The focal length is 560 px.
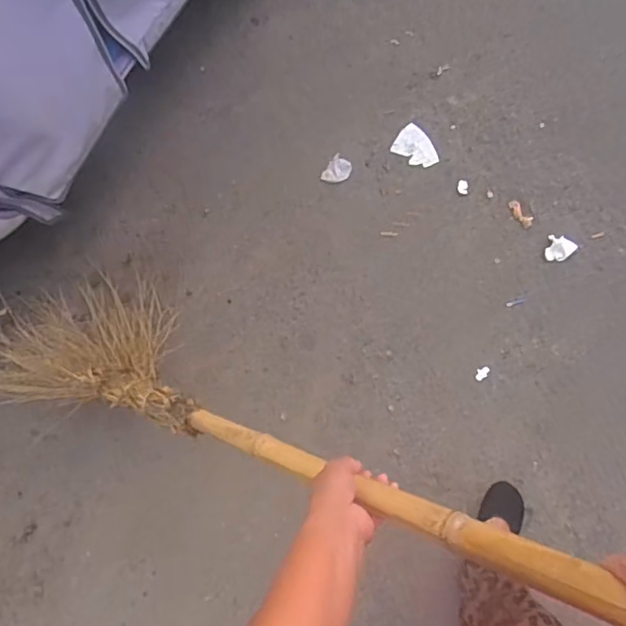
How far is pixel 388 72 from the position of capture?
1.58 metres

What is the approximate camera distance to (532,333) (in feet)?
4.33

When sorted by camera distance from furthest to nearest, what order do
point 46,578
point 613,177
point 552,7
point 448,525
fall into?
1. point 552,7
2. point 613,177
3. point 46,578
4. point 448,525

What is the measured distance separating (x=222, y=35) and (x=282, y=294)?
2.744 feet

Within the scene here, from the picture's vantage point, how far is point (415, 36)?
160.0 centimetres

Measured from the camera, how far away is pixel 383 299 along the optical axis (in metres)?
1.36

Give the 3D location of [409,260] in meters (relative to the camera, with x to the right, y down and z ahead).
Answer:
(0.243, -0.133, 1.384)

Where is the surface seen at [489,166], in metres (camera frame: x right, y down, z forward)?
(0.474, -0.393, 1.463)

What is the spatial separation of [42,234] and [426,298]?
3.159 feet

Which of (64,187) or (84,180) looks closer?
(64,187)

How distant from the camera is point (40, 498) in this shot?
4.095 ft

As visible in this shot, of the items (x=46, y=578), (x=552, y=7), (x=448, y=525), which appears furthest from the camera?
(x=552, y=7)

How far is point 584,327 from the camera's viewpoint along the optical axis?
1329 mm

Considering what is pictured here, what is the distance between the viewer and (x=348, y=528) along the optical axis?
481mm

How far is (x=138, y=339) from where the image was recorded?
122.2 cm

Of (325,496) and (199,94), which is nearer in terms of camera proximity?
(325,496)

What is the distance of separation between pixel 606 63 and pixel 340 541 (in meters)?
1.60

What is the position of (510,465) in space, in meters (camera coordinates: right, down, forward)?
(0.435, 0.334, 1.219)

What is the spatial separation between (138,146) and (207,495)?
91.0 cm

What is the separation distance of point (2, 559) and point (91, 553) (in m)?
0.18

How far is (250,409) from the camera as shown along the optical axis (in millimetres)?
1271

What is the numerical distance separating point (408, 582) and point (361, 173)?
3.207 feet

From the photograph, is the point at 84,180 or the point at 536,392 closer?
the point at 536,392
